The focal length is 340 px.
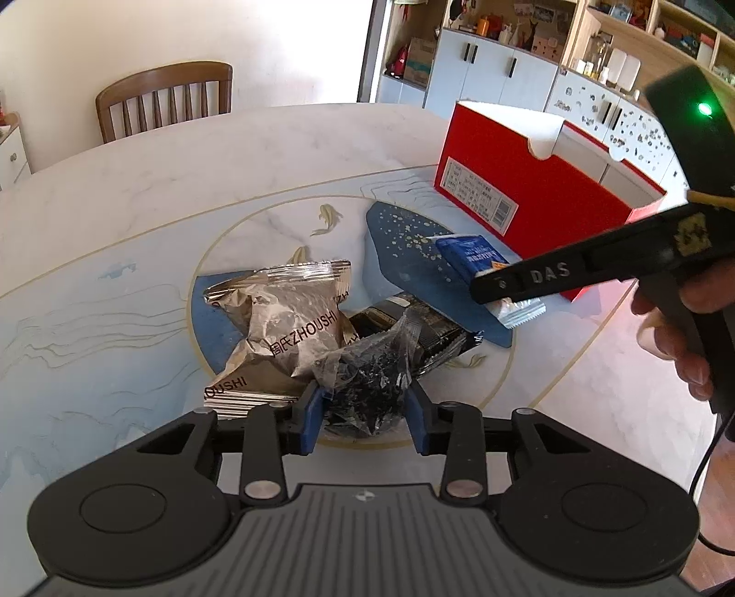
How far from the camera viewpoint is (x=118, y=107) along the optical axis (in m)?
0.69

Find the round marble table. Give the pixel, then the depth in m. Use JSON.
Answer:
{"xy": [230, 161], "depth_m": 0.374}

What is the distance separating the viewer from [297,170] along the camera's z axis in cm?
37.4

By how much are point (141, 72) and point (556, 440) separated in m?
1.20

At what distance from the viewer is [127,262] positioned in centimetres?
24.4

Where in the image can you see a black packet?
[423,331]

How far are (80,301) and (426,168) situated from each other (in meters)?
0.42

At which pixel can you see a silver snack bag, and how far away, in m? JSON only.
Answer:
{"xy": [285, 331], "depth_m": 0.156}

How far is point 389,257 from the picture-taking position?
0.29 metres

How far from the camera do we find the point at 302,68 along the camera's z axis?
1015 mm

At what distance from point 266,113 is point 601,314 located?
0.57 m

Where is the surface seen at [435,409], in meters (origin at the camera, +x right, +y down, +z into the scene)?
(0.023, 0.032, 0.103)

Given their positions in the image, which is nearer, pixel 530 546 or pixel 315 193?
pixel 530 546

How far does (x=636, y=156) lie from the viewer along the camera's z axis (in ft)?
4.21

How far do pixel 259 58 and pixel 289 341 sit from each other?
3.870 feet

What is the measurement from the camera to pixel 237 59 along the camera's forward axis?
0.86 metres

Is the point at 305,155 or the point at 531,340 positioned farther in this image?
the point at 305,155

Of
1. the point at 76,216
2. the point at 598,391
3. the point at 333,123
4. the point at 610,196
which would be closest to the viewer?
the point at 610,196

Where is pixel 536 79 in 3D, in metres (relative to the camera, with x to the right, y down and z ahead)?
(1.060, -1.401, 1.569)

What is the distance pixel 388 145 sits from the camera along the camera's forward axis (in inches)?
18.10
